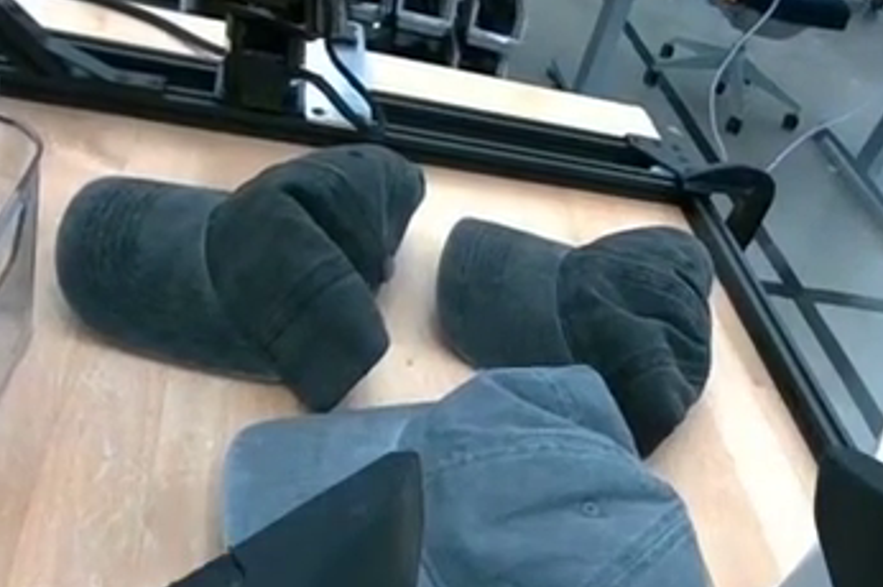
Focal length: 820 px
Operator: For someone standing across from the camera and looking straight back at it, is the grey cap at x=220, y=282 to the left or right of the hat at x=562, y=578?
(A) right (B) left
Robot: A
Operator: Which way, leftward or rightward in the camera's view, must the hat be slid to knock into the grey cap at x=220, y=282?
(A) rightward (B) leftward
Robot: B
